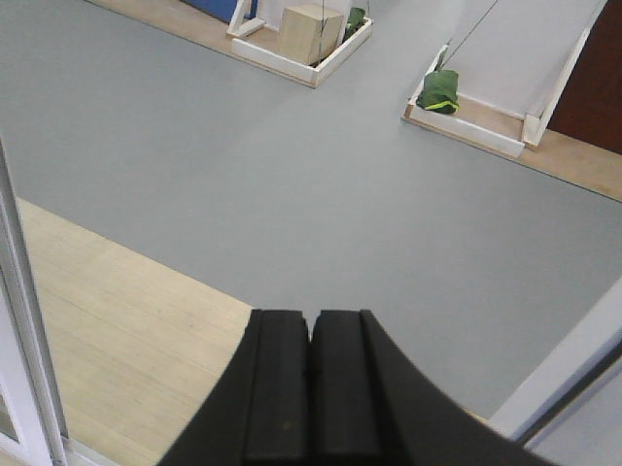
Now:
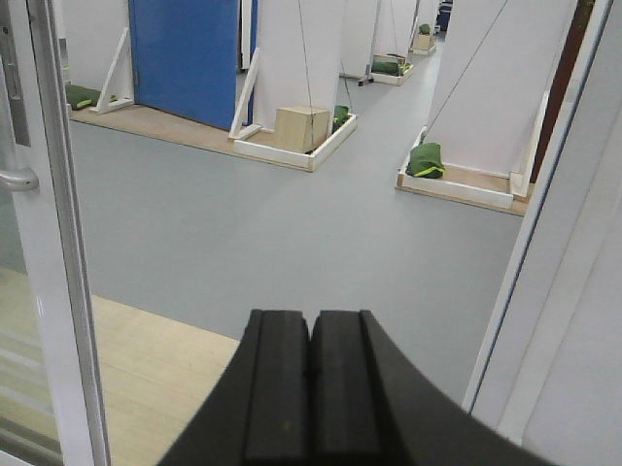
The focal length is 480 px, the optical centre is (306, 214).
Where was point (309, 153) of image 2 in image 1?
[314, 66]
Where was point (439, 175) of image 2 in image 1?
[451, 111]
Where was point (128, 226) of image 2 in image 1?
[106, 135]
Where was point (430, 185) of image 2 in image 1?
[439, 121]
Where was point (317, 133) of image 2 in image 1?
[326, 42]
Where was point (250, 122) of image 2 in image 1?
[253, 15]
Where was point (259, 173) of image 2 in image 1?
[257, 82]
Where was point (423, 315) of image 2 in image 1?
[409, 275]
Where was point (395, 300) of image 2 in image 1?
[382, 255]
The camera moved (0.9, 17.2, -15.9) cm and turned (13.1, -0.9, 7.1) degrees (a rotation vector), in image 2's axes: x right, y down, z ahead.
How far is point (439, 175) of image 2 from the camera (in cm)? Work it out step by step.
Match in image 1: (451, 111)
Lens distortion: small
With the camera's turn undone = (451, 111) rotated by (-13.1, 0.9, -7.1) degrees = (448, 205)
Parallax in y = 205 − 175 = 30 px
Pixels from centre = 205 − 214 = -9 px
Depth = (focal length × move down − pixels from centre × move ahead) / parallax = (480 × 17.2 − (-9) × (-15.9)) / 30 = (8256 − 143.1) / 30 = 8112.9 / 30 = 270.4 cm
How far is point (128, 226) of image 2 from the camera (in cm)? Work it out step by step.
Match in image 1: (106, 135)
Lens distortion: small
With the camera's turn undone = (106, 135) rotated by (-13.1, 0.9, -7.1) degrees = (114, 270)
Parallax in y = 270 − 226 = 44 px
Pixels from centre = 270 − 214 = 56 px
Depth = (focal length × move down − pixels from centre × move ahead) / parallax = (480 × 17.2 − 56 × (-15.9)) / 44 = (8256 − (-890.4)) / 44 = 9146.4 / 44 = 207.9 cm
